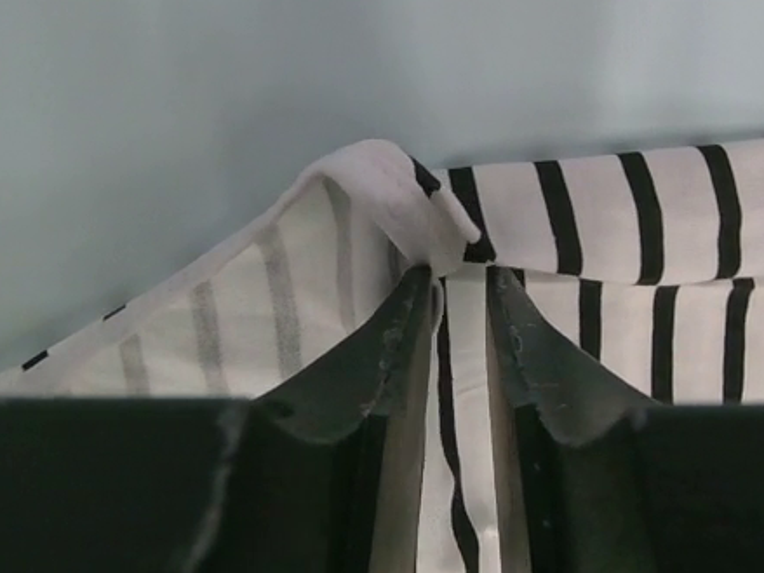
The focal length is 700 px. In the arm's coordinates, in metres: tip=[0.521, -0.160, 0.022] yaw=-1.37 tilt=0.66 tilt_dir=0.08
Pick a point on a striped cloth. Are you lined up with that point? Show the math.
Striped cloth: pixel (737, 216)
Spot straight below the gripper: (452, 269)
Gap right in the image ≈ 0.065 m
Gap up in the image ≈ 0.009 m
Image right, in the arm's axes = (cos(yaw), sin(yaw)) = (cos(-1.37), sin(-1.37)) = (0.199, -0.980)
Image up, in the arm's axes = (-sin(yaw), cos(yaw)) = (0.980, 0.199)
Move = gap right · image right + gap up · image up = 0.065 · (0.199, -0.980) + 0.009 · (0.980, 0.199) = (0.022, -0.062) m
New position = tip + move = (0.521, -0.160) + (0.022, -0.062) = (0.543, -0.222) m
Distance to move = √(0.022² + (-0.062)²) = 0.066 m
Lined up (within 0.02 m)? 0.066 ≥ 0.02, so no
